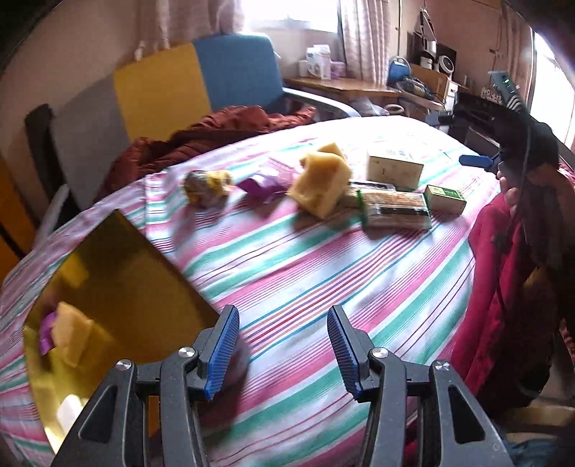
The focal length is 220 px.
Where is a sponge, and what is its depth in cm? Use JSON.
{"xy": [318, 188], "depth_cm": 25.4}
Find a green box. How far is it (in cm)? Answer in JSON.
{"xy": [446, 200], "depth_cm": 26.6}
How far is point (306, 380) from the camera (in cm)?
15.7
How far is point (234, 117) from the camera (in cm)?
52.4
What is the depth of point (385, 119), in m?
0.56
